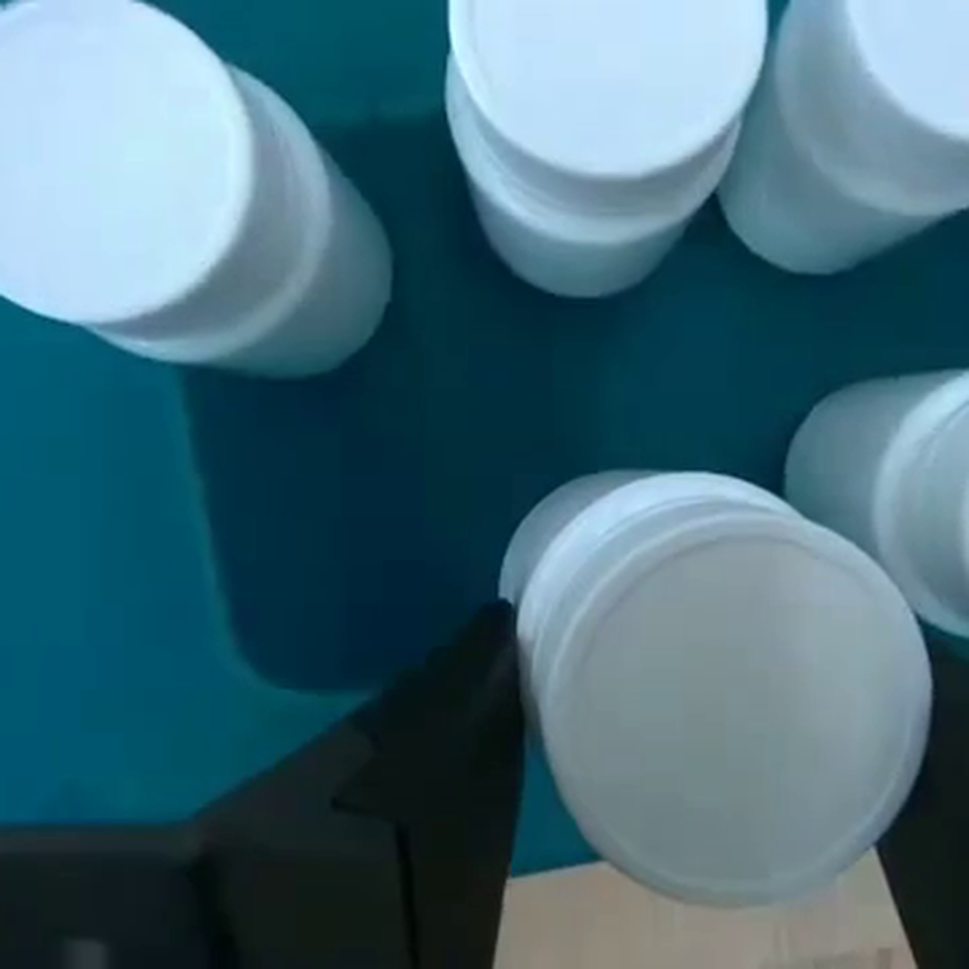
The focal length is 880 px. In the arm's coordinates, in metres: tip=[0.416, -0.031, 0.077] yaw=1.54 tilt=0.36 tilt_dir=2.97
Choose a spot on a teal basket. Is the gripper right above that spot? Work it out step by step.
Teal basket: at (200, 542)
Going straight down, the gripper lands at: (685, 644)
Error right in the image ≈ -0.084 m
Error up in the image ≈ 0.010 m
Image right, in the arm's axes = (cos(yaw), sin(yaw)) = (cos(1.54), sin(1.54)) = (0.031, 1.000)
Image up, in the arm's axes = (-sin(yaw), cos(yaw)) = (-1.000, 0.031)
Move = error right · image right + error up · image up = -0.084 · (0.031, 1.000) + 0.010 · (-1.000, 0.031) = (-0.013, -0.084) m
Goal = tip + move = (0.416, -0.031) + (-0.013, -0.084) = (0.403, -0.115) m
Length of the move = √((-0.013)² + (-0.084)²) = 0.085 m
Lined up (within 0.02 m)? 0.085 ≥ 0.02, so no
